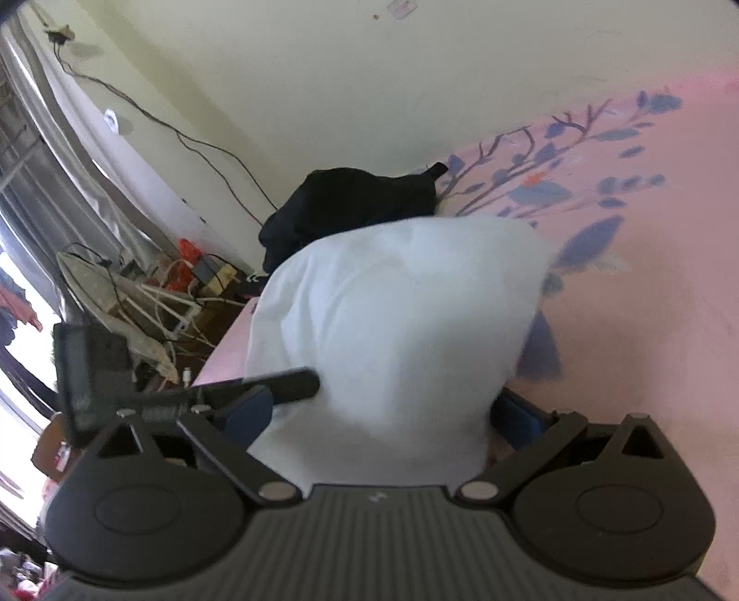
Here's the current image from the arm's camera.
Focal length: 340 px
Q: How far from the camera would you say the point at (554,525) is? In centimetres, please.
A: approximately 4.3 centimetres
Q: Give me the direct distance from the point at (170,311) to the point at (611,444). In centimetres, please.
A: approximately 86.9 centimetres
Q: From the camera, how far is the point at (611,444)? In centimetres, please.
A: approximately 6.4 centimetres
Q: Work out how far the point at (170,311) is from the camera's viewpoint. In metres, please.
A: approximately 0.723 metres
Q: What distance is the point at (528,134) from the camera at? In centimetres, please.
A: approximately 33.9 centimetres
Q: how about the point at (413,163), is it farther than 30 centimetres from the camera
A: yep
